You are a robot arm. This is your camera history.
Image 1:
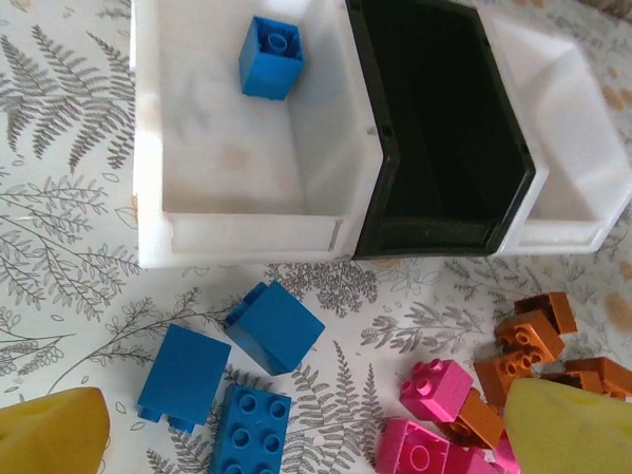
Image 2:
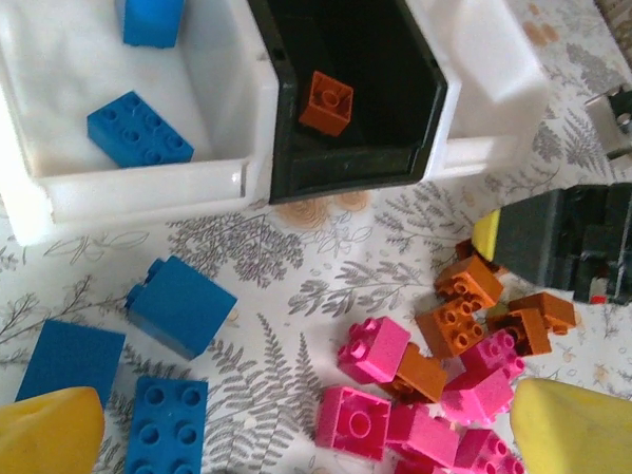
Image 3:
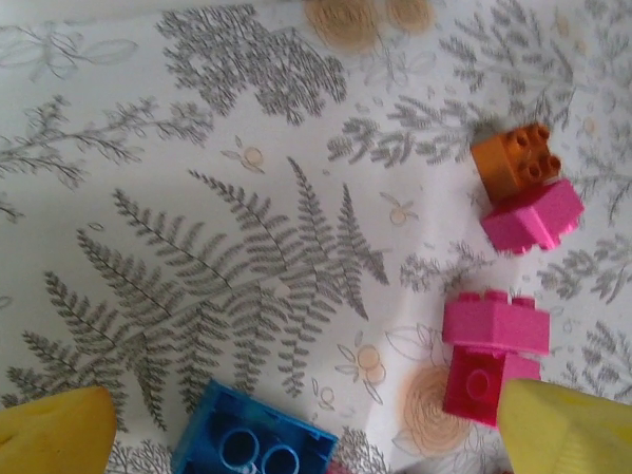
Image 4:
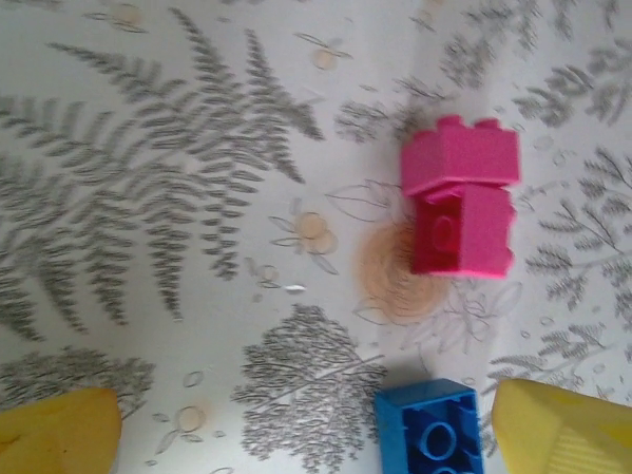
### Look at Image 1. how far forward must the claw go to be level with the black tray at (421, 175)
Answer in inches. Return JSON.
{"estimate_in": 10.2}

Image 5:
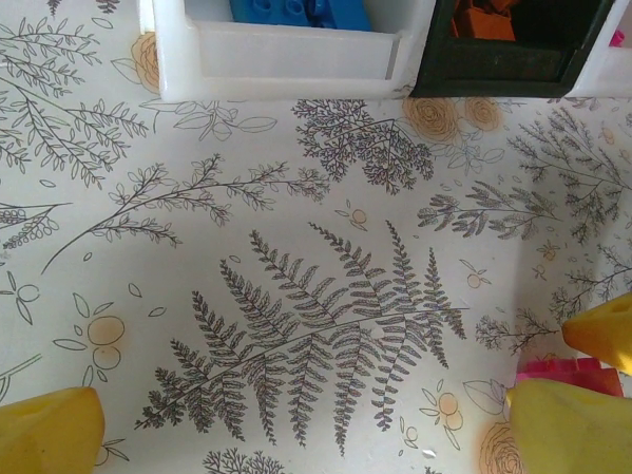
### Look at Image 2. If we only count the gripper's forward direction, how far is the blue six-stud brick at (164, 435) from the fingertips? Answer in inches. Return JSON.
{"estimate_in": 2.2}

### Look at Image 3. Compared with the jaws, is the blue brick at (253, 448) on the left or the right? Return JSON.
{"estimate": "left"}

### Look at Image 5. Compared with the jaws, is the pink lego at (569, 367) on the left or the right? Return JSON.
{"estimate": "right"}

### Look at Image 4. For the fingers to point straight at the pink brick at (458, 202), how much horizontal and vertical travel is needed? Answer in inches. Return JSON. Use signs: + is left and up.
{"left_in": -2.2, "up_in": 1.0}

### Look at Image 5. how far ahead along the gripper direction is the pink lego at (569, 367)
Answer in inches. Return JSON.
{"estimate_in": 3.1}

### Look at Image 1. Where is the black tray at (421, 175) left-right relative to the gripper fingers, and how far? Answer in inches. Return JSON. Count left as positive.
{"left_in": -3.8}

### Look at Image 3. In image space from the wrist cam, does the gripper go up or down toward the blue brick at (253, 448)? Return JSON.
{"estimate": "down"}

